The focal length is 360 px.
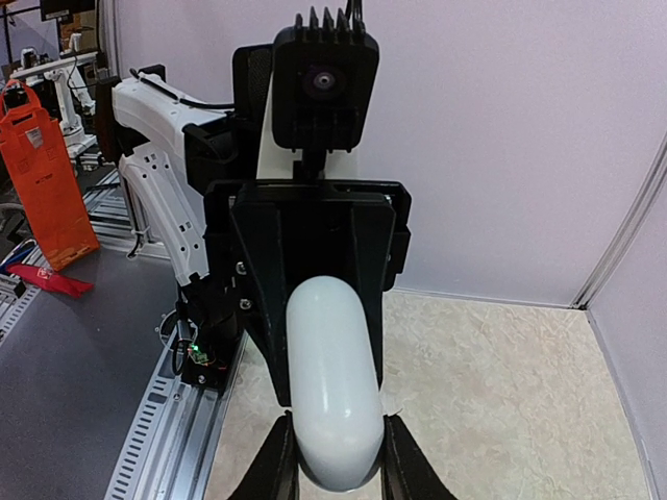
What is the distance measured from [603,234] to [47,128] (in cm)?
109.7

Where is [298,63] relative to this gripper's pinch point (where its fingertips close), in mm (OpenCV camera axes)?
(-13, -113, 12)

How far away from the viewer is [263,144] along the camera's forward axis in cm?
16.5

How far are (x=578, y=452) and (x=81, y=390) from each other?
78.9 cm

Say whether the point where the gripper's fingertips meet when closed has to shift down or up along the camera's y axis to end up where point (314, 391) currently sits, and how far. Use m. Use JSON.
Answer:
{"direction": "up", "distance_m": 0.018}

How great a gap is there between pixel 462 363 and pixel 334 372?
541 millimetres

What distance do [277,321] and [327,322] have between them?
1.06 inches

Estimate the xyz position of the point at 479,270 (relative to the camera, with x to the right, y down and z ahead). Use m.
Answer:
(0.298, 0.045, 0.690)

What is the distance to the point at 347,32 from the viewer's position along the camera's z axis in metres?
0.100

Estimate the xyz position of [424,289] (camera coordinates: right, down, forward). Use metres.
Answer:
(0.190, 0.086, 0.734)

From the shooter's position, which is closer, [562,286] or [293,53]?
[293,53]

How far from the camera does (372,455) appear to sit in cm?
7.6

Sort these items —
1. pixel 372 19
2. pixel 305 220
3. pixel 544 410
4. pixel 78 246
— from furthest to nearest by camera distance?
pixel 78 246 → pixel 544 410 → pixel 372 19 → pixel 305 220

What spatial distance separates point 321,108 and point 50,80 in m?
1.250

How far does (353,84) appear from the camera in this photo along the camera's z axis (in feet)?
0.375

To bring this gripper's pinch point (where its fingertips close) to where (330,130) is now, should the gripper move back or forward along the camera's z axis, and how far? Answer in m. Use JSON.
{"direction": "forward", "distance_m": 0.036}

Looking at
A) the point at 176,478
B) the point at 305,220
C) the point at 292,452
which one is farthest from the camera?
the point at 176,478

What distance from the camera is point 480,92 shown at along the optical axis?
472 millimetres

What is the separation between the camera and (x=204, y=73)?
0.485 meters

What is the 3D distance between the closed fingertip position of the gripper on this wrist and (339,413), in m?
0.022

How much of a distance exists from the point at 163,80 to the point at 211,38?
0.441 feet

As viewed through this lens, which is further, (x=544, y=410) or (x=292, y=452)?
(x=544, y=410)

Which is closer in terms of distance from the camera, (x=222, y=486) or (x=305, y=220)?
(x=305, y=220)

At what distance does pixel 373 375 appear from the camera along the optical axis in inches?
3.44

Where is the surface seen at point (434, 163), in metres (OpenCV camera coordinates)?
(0.162, -0.140, 0.555)

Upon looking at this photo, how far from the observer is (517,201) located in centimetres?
58.3

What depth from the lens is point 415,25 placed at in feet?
1.381
